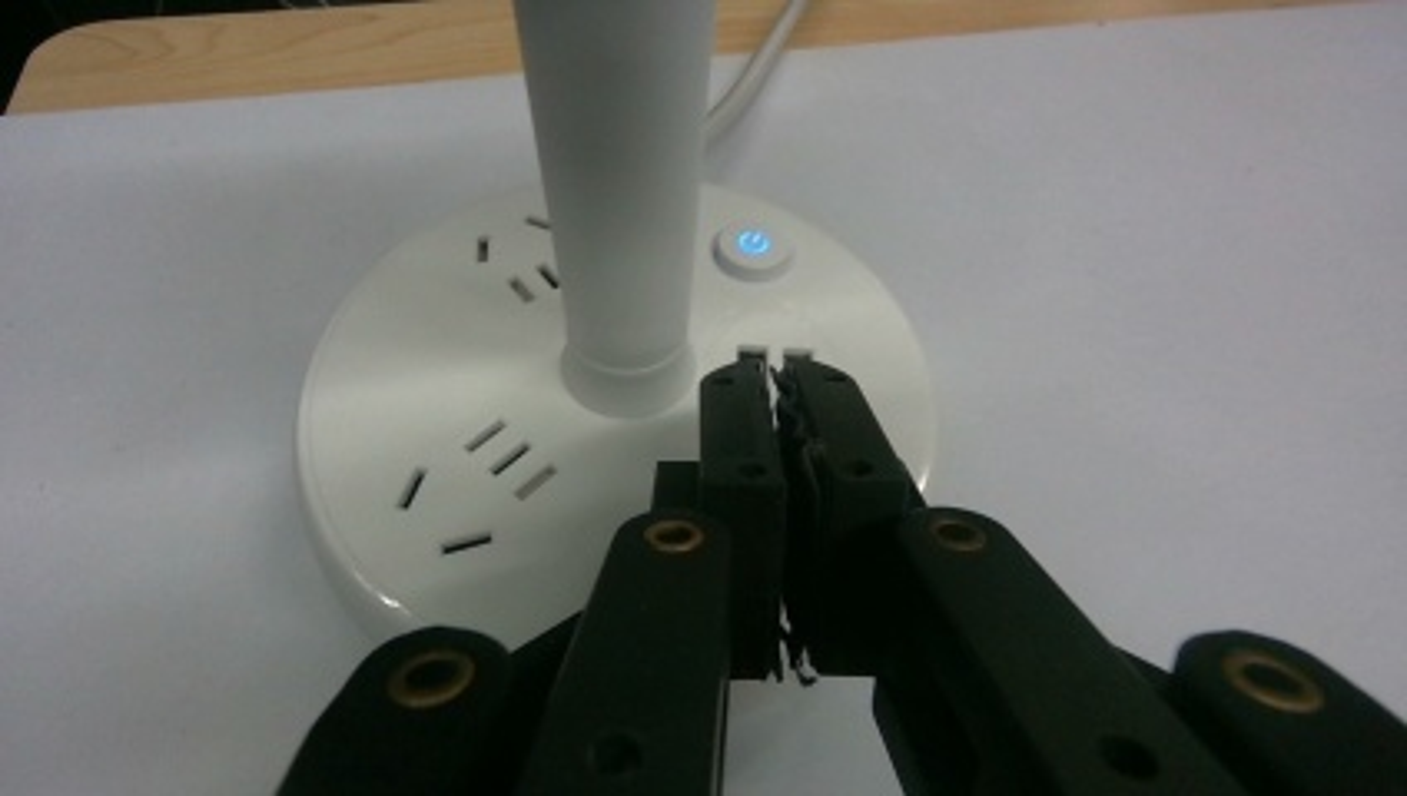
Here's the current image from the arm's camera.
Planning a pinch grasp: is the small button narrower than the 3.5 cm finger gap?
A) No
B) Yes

B) Yes

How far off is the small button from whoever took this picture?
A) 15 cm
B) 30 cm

A) 15 cm

